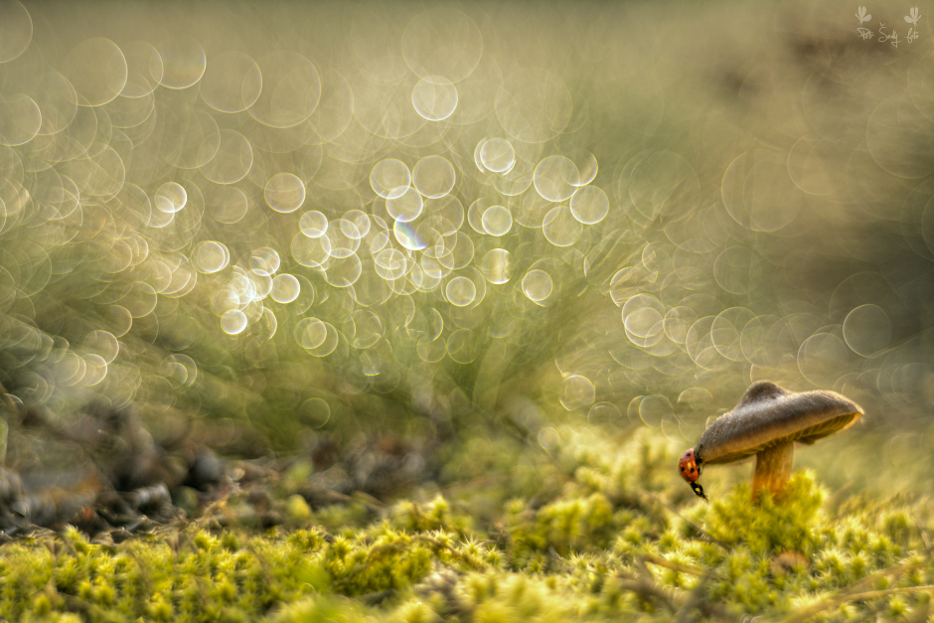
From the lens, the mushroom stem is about 4.2 inches away.
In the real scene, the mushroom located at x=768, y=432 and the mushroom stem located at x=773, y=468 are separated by 0.7 inches, point to point.
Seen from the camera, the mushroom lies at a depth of 3.7 inches.
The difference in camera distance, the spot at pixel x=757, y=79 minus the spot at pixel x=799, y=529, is 2.1 inches.
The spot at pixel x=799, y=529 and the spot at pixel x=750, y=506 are 0.3 inches apart.
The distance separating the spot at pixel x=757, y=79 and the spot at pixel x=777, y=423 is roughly 4.1 inches.
